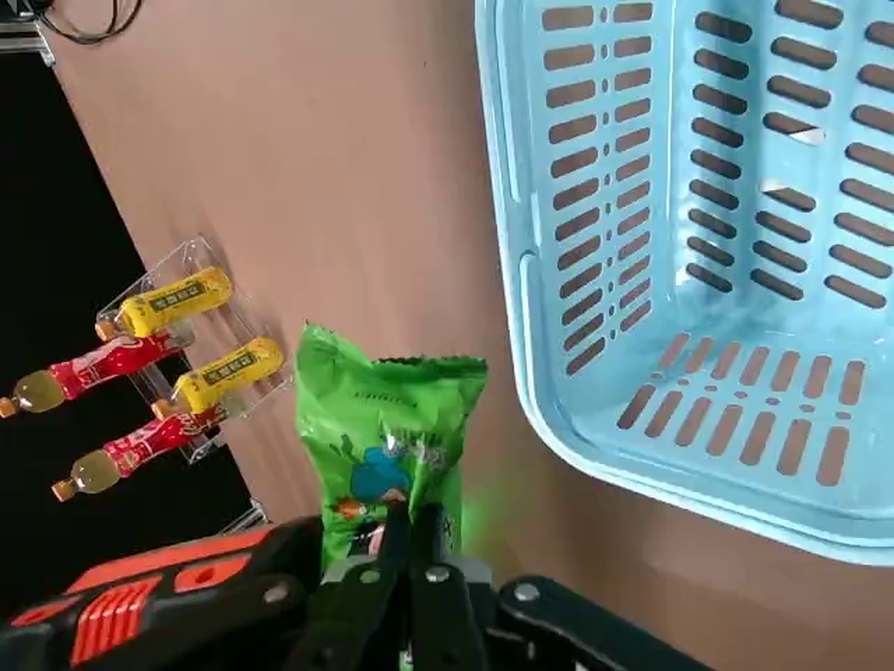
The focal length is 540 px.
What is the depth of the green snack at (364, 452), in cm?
15.1
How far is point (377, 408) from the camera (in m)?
0.147
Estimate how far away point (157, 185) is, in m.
0.981
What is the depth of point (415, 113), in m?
0.541
